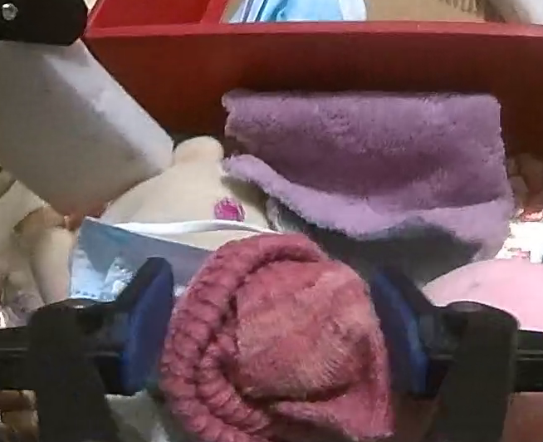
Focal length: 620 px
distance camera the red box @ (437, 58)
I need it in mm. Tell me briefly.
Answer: It's roughly 202 mm from the lens.
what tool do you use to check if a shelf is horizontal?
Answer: a spirit level
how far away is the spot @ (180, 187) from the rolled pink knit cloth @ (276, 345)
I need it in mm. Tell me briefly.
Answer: Straight line: 117 mm.
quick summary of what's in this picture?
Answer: A two-jaw gripper is around a pink knit item, with a purple fluffy cloth, a light blue mask-like item, a cream plush-looking object and a red container behind it.
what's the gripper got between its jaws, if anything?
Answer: It has a rolled pink knit item between its jaws.
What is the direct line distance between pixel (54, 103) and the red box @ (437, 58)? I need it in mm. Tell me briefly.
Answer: About 131 mm apart.
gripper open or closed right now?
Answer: partly open, around an item
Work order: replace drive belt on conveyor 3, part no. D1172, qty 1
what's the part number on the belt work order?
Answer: The part number is D1172.
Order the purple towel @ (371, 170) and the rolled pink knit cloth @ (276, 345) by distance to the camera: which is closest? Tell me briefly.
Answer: Should be the rolled pink knit cloth.
